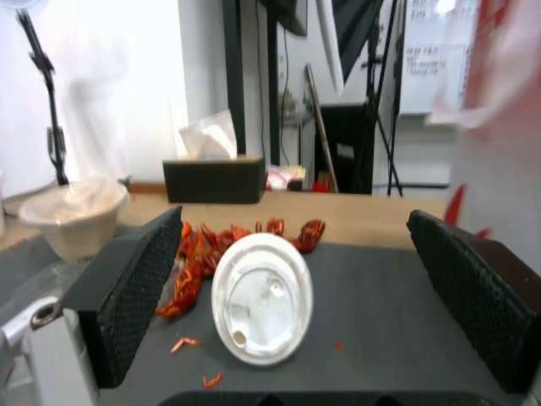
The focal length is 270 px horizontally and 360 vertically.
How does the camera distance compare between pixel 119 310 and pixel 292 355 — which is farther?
pixel 292 355

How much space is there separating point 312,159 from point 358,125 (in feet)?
1.564

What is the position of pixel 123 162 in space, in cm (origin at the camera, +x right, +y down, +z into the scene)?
(-44.6, -9.5, 82.0)

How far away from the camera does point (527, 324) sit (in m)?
0.069

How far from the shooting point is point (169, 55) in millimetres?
709

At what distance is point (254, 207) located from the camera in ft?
2.044

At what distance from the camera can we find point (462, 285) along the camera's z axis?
0.090 metres

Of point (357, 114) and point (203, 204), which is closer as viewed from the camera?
point (203, 204)

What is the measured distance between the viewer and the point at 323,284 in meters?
0.356

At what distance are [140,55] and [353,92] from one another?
217.5 centimetres

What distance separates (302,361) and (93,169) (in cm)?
86.0

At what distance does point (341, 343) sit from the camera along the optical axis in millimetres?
271

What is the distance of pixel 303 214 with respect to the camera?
0.578 m

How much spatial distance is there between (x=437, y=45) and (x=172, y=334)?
250.2cm

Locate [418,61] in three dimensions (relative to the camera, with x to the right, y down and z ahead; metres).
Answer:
(1.164, -0.845, 2.155)

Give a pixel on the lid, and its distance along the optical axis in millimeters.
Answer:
[262,296], 234 millimeters

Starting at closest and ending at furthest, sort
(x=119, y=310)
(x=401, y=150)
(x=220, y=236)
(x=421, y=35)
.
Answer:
(x=119, y=310)
(x=220, y=236)
(x=421, y=35)
(x=401, y=150)

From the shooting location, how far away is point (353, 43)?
3.641 ft
